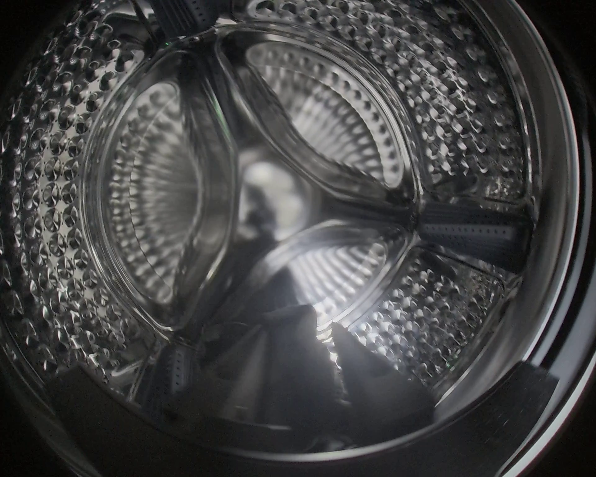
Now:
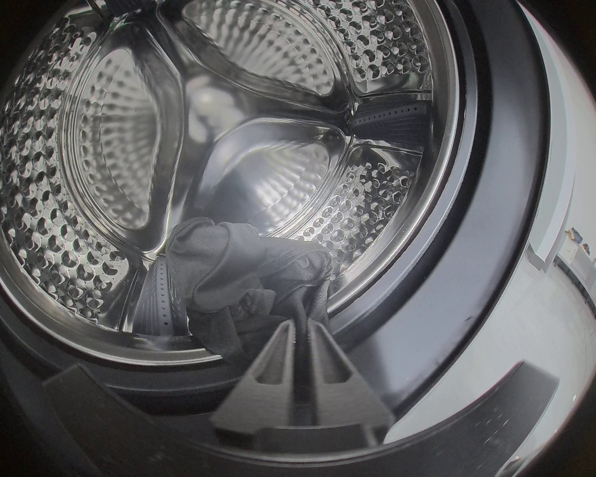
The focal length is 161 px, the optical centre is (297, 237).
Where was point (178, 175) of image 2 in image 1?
[215, 261]
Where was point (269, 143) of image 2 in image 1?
[329, 242]
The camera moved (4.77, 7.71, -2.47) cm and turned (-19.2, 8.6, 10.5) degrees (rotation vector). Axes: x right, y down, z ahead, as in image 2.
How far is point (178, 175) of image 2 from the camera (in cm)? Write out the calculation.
Match in image 1: (215, 261)
Lens distortion: too large to triangulate
Depth by eye ≈ 18.4 cm
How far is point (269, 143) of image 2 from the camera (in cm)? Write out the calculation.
Match in image 1: (329, 242)
Lens distortion: too large to triangulate
Depth by eye ≈ 22.6 cm
